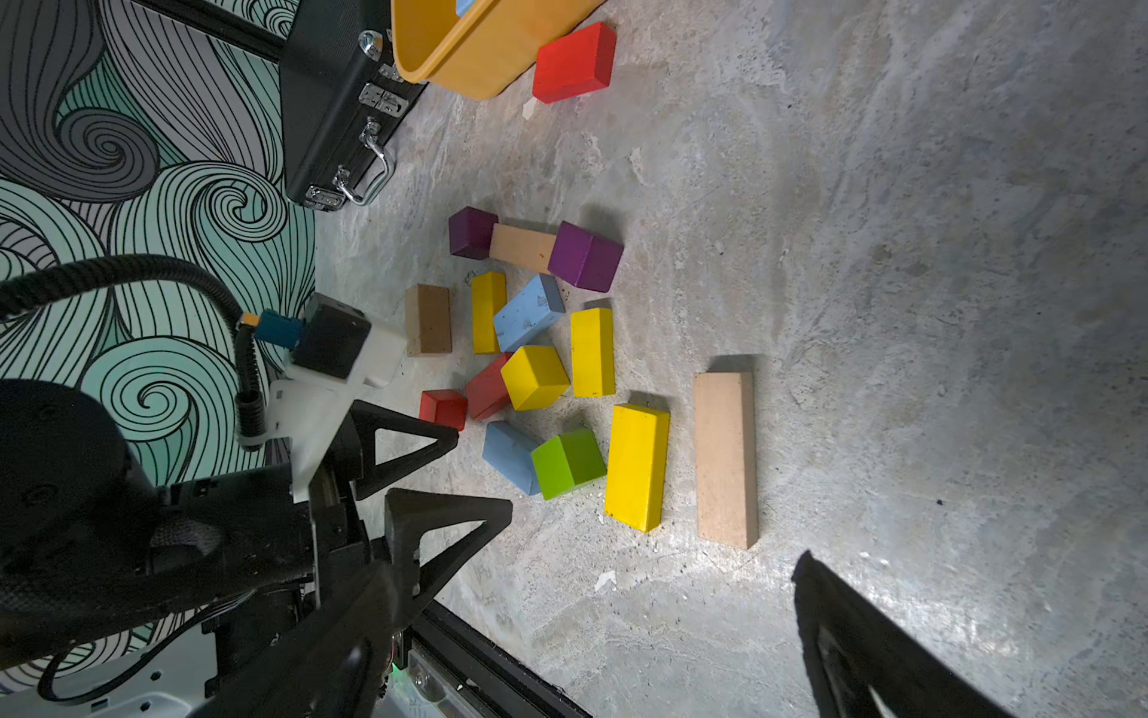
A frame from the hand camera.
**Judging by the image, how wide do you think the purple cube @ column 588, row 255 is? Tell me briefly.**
About 4.0cm across.

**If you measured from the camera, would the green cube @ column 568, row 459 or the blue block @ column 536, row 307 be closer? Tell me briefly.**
The green cube, I think.

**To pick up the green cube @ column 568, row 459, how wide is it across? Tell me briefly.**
Close to 4.1cm.

